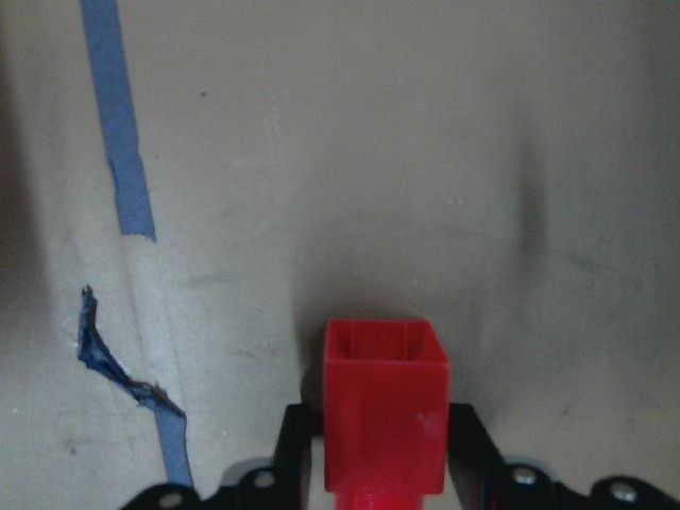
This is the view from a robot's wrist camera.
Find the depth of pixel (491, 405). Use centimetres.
15.6 cm.

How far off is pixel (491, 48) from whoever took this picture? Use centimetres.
13.5 cm.

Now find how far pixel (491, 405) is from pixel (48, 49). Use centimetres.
16.8 cm.

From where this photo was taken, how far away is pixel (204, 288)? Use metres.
0.150 m.

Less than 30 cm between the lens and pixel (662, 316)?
Yep.

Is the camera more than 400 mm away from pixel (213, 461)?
Nope.

